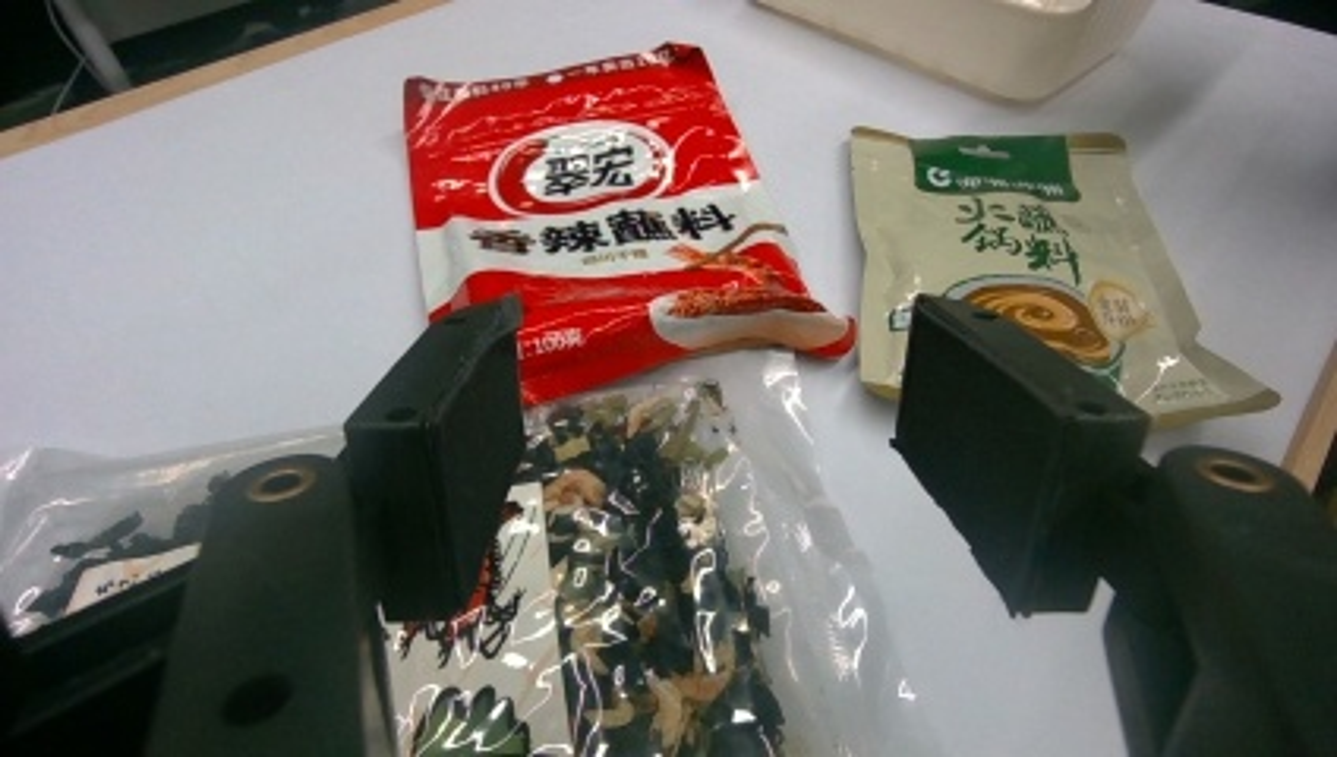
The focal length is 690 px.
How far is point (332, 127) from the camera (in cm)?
35.5
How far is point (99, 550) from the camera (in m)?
0.186
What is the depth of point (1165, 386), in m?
0.230
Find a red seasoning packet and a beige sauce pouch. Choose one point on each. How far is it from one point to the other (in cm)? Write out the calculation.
Red seasoning packet: at (591, 203), depth ≈ 30.2 cm
Beige sauce pouch: at (1004, 222), depth ≈ 28.6 cm
Offset across the image ≈ 17.6 cm
Depth offset = 30.2 - 28.6 = 1.6 cm
Total distance = √(offset across the image² + depth offset²) = √(17.6² + 1.6²) = 17.7 cm
